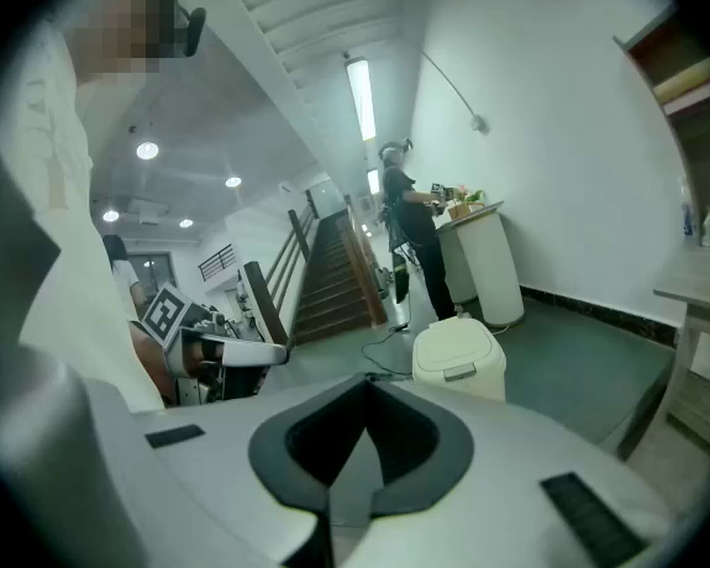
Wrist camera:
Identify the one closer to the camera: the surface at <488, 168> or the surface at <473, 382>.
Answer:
The surface at <473, 382>.
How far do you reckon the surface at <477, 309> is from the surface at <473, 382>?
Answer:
Approx. 1.44 m.
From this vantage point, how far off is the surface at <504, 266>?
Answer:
Approx. 0.97 m.
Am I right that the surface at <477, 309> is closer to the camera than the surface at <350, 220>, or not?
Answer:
Yes.
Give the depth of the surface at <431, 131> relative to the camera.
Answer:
Approx. 1.65 m.
